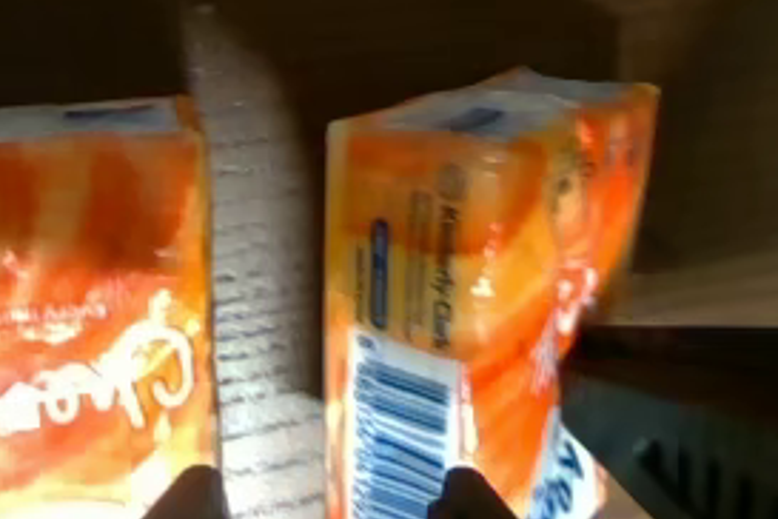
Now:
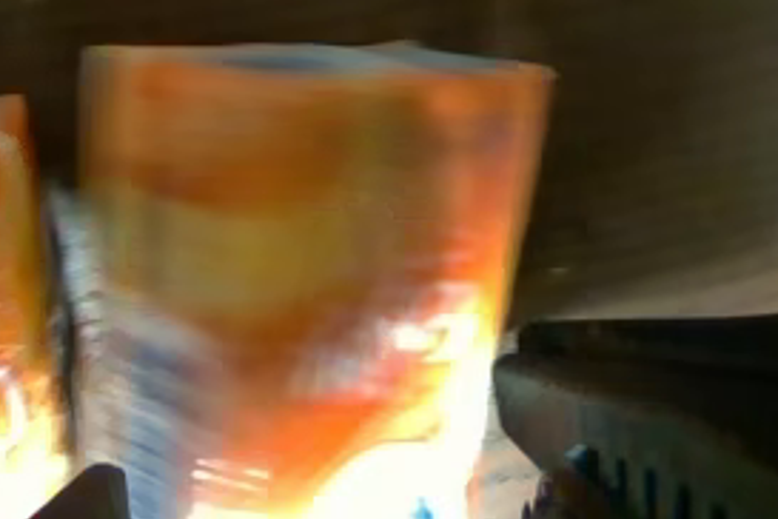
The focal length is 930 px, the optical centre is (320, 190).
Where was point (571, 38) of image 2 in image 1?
[657, 71]
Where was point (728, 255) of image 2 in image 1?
out of view
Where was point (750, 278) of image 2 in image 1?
out of view
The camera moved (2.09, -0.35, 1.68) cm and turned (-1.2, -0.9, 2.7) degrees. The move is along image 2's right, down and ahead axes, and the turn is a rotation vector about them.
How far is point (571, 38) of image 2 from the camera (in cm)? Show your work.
Same point in image 1: (657, 71)
Lens distortion: small
Without the rotation = (657, 71) rotated by (1.2, 0.9, -2.7) degrees = (668, 34)
Disparity in x = 668 - 571 = 97 px
Pixels from centre = 668 - 320 = 348 px
Depth = (focal length * move right - pixels from centre * move ahead) / disparity = (930 * 2.09 - 348 * 1.68) / 97 = (1943.7 - 584.64) / 97 = 1359.06 / 97 = 14.0 cm
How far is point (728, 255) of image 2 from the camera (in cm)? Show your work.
Same point in image 1: out of view, so can't triangulate
Depth by eye: about 15.6 cm
